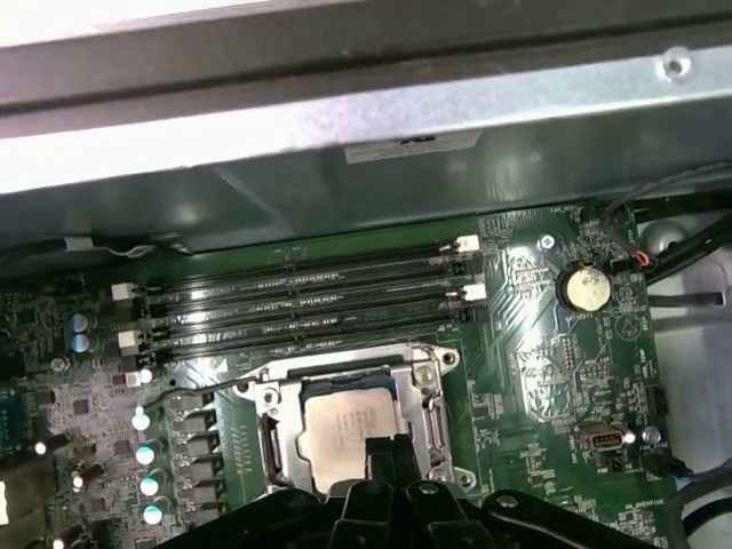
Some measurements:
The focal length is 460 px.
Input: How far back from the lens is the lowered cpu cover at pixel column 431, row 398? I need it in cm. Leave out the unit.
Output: 20.1
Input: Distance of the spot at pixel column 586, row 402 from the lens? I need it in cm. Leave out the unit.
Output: 20.7
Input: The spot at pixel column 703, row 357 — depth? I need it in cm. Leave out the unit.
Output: 22.2
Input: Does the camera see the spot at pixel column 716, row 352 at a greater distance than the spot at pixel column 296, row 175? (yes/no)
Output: yes
